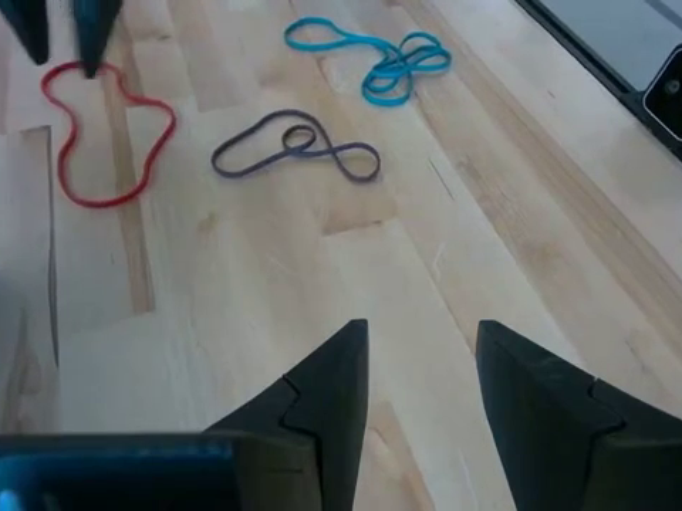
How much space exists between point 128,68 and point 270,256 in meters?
0.195

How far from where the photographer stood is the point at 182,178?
0.905ft

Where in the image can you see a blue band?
(395,64)

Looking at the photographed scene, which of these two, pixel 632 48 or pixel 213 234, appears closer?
pixel 213 234

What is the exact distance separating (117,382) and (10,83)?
0.796ft

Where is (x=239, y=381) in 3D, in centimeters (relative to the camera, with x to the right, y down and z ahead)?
(-4.4, 5.5, 20.7)

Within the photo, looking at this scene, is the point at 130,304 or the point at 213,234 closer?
the point at 130,304

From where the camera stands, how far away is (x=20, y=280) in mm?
240

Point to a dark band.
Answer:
(297,142)

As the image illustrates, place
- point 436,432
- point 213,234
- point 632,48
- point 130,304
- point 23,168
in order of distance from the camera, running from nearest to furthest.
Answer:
point 436,432
point 130,304
point 213,234
point 23,168
point 632,48

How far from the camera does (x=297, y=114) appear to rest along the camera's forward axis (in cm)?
30.5

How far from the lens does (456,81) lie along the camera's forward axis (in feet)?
1.059

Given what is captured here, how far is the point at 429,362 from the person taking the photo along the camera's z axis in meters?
0.208

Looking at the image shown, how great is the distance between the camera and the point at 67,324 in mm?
226

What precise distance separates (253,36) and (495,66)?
183 millimetres

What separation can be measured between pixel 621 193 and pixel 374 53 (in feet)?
0.656

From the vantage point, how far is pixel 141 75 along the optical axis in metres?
0.331

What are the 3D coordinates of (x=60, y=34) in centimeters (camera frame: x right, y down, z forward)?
(-20.7, -16.4, 36.0)

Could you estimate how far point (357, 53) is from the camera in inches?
13.48
